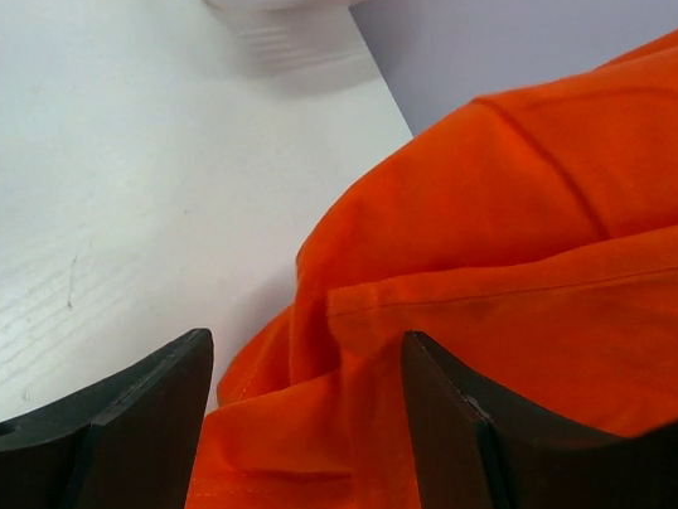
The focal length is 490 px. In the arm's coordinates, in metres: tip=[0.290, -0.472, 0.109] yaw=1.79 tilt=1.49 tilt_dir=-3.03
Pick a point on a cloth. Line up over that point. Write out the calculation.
Cloth: at (547, 232)
Where the gripper would land: (304, 339)
Error right in the picture ≈ 0.017 m
Error up in the picture ≈ 0.016 m
Picture right, in the arm's axes = (cos(yaw), sin(yaw)) = (cos(1.79), sin(1.79)) = (-0.217, 0.976)
Picture up, in the arm's axes = (-sin(yaw), cos(yaw)) = (-0.976, -0.217)
Move = error right · picture right + error up · picture up = 0.017 · (-0.217, 0.976) + 0.016 · (-0.976, -0.217) = (-0.019, 0.013) m
Goal = tip + move = (0.290, -0.472) + (-0.019, 0.013) = (0.271, -0.459) m
Length of the move = √((-0.019)² + 0.013²) = 0.023 m
Lined up to begin with (within 0.02 m)? 0.023 ≥ 0.02, so no
